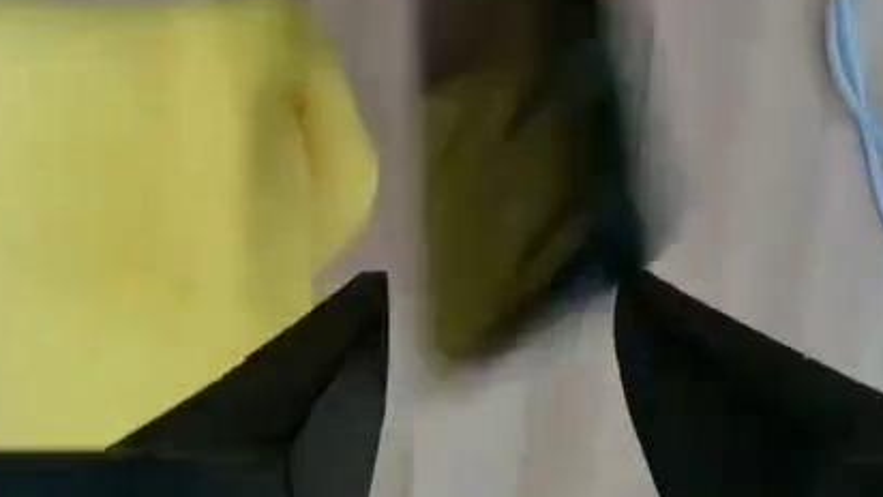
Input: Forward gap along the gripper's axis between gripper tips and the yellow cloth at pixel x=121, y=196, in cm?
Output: 7.7
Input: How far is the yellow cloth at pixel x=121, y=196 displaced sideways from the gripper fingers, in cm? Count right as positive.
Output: -9.8
